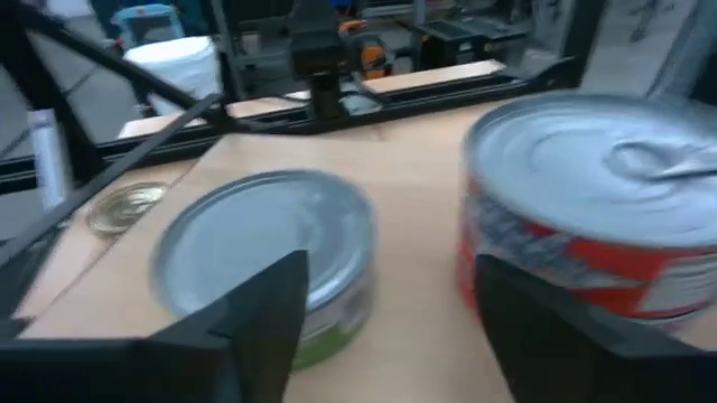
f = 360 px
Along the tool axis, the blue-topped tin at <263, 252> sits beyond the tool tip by 20 millimeters.
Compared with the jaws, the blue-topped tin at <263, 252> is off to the left.
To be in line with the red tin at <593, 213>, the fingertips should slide 51 millimeters to the right.
